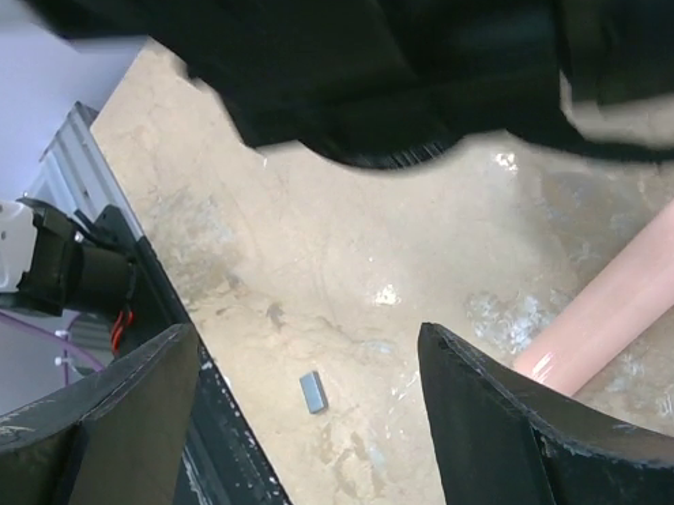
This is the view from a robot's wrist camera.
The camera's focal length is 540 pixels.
Could you estimate how far the point at x=232, y=366 is from the camera in cm? Answer: about 42.1 cm
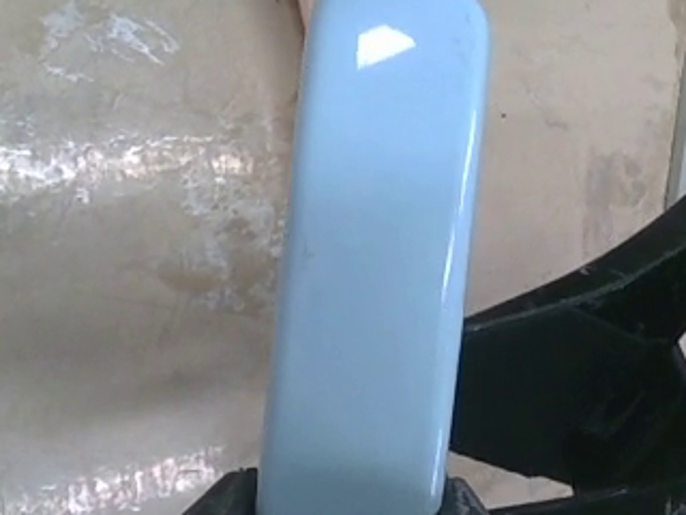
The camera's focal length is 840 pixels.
Could you estimate how far the point at x=140, y=157 is from the camera in cm? Answer: about 29.5 cm
